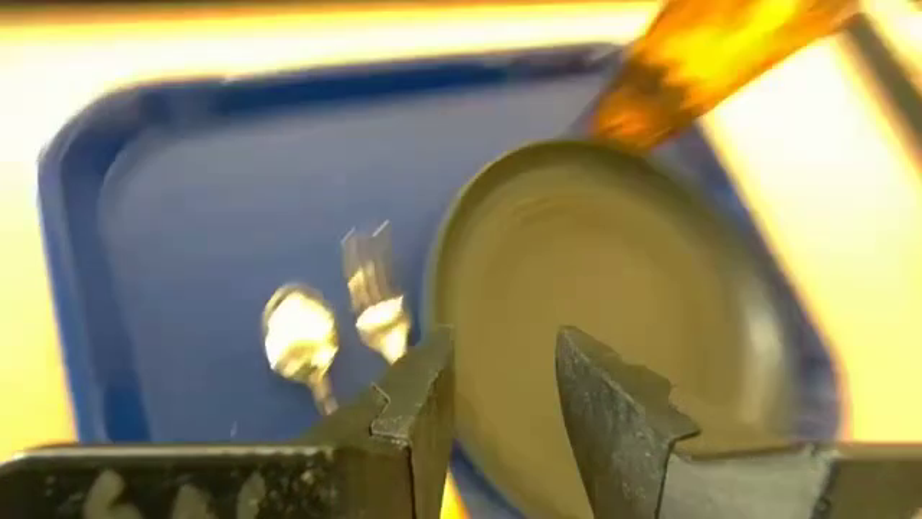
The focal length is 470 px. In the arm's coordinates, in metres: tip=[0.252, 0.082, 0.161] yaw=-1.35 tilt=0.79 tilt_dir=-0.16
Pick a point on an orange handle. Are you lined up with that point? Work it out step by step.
Orange handle: pixel (712, 42)
Going straight down, the gripper lands at: (373, 403)
Offset right in the picture ≈ 0.170 m
Offset up in the picture ≈ 0.208 m
Picture right, in the arm's axes = (cos(yaw), sin(yaw)) = (cos(-1.35), sin(-1.35)) = (0.219, -0.976)
Picture up, in the arm's axes = (-sin(yaw), cos(yaw)) = (0.976, 0.219)
Move = offset right × picture right + offset up × picture up = 0.170 × (0.219, -0.976) + 0.208 × (0.976, 0.219) = (0.240, -0.120) m
New position = tip + move = (0.252, 0.082) + (0.240, -0.120) = (0.492, -0.038) m
Length of the move = √(0.240² + (-0.120)²) = 0.268 m
Lined up (within 0.02 m)? 0.268 ≥ 0.02, so no
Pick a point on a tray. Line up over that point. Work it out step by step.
Tray: pixel (212, 178)
Going straight down, the gripper lands at: (373, 403)
Offset right in the picture ≈ -0.107 m
Offset up in the picture ≈ 0.127 m
Picture right, in the arm's axes = (cos(yaw), sin(yaw)) = (cos(-1.35), sin(-1.35)) = (0.219, -0.976)
Picture up, in the arm's axes = (-sin(yaw), cos(yaw)) = (0.976, 0.219)
Move = offset right × picture right + offset up × picture up = -0.107 × (0.219, -0.976) + 0.127 × (0.976, 0.219) = (0.101, 0.132) m
New position = tip + move = (0.252, 0.082) + (0.101, 0.132) = (0.353, 0.214) m
Length of the move = √(0.101² + 0.132²) = 0.166 m
Already lined up (within 0.02 m)? 0.166 ≥ 0.02, so no
